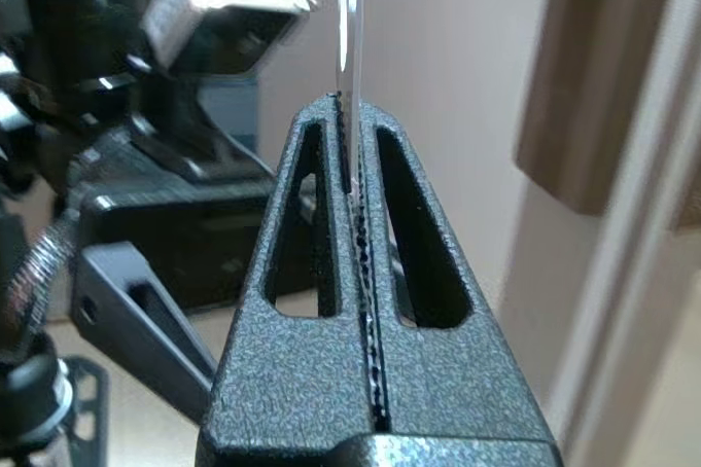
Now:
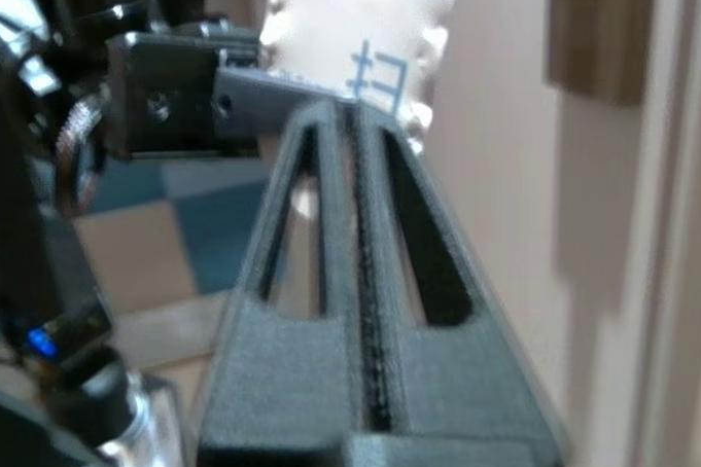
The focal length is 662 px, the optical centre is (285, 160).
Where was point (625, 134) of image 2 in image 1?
[581, 241]
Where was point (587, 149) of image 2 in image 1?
[544, 237]
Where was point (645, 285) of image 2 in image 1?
[576, 387]
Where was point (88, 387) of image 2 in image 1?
[14, 375]
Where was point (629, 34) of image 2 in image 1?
[603, 144]
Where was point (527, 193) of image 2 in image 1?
[482, 257]
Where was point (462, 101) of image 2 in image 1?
[436, 144]
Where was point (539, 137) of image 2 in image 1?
[502, 207]
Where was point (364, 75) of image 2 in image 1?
hidden
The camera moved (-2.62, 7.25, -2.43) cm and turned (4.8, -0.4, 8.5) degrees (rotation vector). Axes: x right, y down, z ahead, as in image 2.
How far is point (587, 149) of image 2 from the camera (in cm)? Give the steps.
In image 1: (544, 237)
Lens distortion: small
Without the rotation = (544, 237) rotated by (-4.8, 0.4, -8.5) degrees = (565, 254)
Parallax in y = 254 - 149 = 105 px
Pixels from centre = 254 - 160 = 94 px
Depth = (focal length * move down - pixels from centre * move ahead) / parallax = (662 * 7.25 - 94 * (-2.43)) / 105 = (4799.5 - (-228.42)) / 105 = 5027.92 / 105 = 47.9 cm
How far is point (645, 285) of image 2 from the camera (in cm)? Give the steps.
In image 1: (576, 387)
Lens distortion: small
Without the rotation = (576, 387) rotated by (-4.8, 0.4, -8.5) degrees = (626, 403)
Parallax in y = 403 - 285 = 118 px
Pixels from centre = 403 - 160 = 243 px
Depth = (focal length * move down - pixels from centre * move ahead) / parallax = (662 * 7.25 - 243 * (-2.43)) / 118 = (4799.5 - (-590.49)) / 118 = 5389.99 / 118 = 45.7 cm
